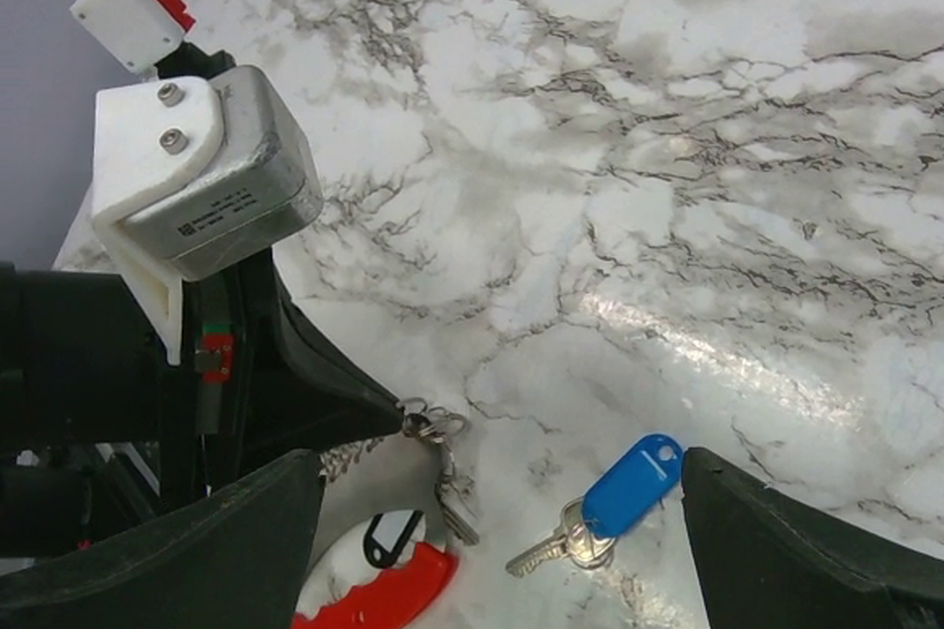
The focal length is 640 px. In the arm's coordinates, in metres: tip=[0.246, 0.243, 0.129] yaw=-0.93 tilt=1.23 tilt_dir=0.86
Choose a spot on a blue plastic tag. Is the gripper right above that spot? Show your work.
Blue plastic tag: at (646, 470)
Where the gripper would land: (661, 507)
Gap right in the image ≈ -0.004 m
Gap up in the image ≈ 0.014 m
Image right, in the arm's axes = (cos(yaw), sin(yaw)) = (cos(-0.93), sin(-0.93)) = (0.598, -0.802)
Image up, in the arm's axes = (-sin(yaw), cos(yaw)) = (0.802, 0.598)
Move = gap right * image right + gap up * image up = -0.004 * (0.598, -0.802) + 0.014 * (0.802, 0.598) = (0.009, 0.012) m
Target = tip + move = (0.246, 0.243) + (0.009, 0.012) = (0.255, 0.255) m
Distance to move = sqrt(0.009^2 + 0.012^2) = 0.015 m
Lined up (within 0.02 m)? 0.015 < 0.02, so yes
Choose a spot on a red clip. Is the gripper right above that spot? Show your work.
Red clip: at (377, 608)
Where the gripper would land: (661, 507)
Gap right in the image ≈ -0.140 m
Gap up in the image ≈ -0.038 m
Image right, in the arm's axes = (cos(yaw), sin(yaw)) = (cos(-0.93), sin(-0.93)) = (0.598, -0.802)
Image up, in the arm's axes = (-sin(yaw), cos(yaw)) = (0.802, 0.598)
Move = gap right * image right + gap up * image up = -0.140 * (0.598, -0.802) + (-0.038) * (0.802, 0.598) = (-0.114, 0.090) m
Target = tip + move = (0.246, 0.243) + (-0.114, 0.090) = (0.132, 0.333) m
Distance to move = sqrt((-0.114)^2 + 0.090^2) = 0.145 m
Lined up (within 0.02 m)? 0.145 >= 0.02, so no
